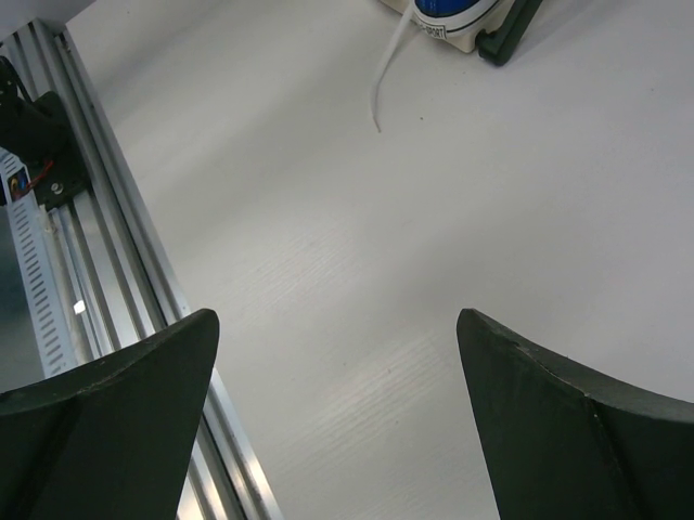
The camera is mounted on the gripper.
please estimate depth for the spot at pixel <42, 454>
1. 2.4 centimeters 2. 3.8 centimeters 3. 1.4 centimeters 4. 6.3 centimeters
4

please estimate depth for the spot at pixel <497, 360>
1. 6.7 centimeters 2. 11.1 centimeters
2

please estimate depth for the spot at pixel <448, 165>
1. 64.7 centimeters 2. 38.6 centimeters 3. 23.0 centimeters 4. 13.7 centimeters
2

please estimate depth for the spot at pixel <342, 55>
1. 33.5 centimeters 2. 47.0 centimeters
2

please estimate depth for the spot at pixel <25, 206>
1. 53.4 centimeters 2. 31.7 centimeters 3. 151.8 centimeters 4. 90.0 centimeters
1

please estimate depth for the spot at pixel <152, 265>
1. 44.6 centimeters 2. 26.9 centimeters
1

